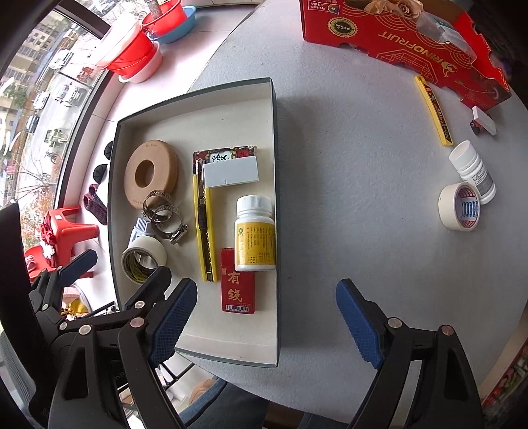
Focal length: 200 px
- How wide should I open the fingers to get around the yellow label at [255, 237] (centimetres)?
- Around 3.0 centimetres, I'd say.
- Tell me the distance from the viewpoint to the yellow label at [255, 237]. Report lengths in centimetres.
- I'd estimate 15.9 centimetres.
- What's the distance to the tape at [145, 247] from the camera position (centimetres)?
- Close to 17.8 centimetres.
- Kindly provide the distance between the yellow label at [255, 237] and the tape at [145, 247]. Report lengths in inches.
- I get 4.5 inches.
